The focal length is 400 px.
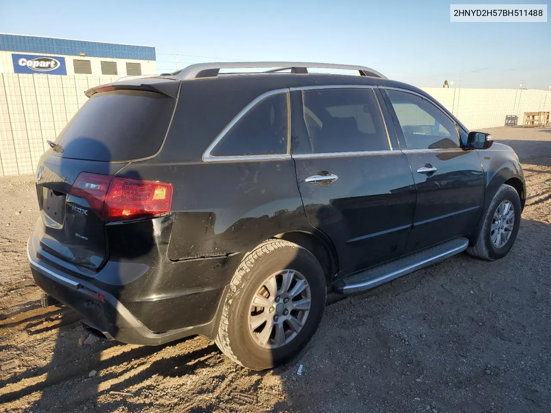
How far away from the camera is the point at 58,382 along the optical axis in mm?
2615

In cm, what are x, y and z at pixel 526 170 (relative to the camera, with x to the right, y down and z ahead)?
(663, -95, 1057)

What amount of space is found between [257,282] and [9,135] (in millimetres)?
9747

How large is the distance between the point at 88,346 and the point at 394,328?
240cm

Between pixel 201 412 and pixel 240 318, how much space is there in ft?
1.94

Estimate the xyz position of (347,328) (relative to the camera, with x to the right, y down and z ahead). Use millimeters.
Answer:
(590, 998, 3270)

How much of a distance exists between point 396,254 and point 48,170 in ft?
9.13

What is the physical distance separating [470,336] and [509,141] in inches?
703

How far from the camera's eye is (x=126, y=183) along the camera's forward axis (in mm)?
2162

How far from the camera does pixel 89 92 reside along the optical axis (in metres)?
3.04

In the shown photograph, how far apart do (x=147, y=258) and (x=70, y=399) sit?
1.11 meters

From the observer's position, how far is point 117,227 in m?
2.15

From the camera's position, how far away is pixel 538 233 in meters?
5.45

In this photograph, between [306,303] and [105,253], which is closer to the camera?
[105,253]

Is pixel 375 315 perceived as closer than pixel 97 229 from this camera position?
No

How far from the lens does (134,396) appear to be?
2.51m

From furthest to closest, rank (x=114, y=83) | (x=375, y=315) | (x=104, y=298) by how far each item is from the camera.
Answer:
(x=375, y=315)
(x=114, y=83)
(x=104, y=298)

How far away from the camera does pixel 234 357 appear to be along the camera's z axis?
2.57 metres

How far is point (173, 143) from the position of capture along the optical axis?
230cm

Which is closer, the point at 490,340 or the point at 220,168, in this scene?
the point at 220,168

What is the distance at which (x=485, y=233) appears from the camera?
436 centimetres

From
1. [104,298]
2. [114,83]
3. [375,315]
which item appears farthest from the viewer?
[375,315]

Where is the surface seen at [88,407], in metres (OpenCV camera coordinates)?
(-1.13, 1.21, 2.40)
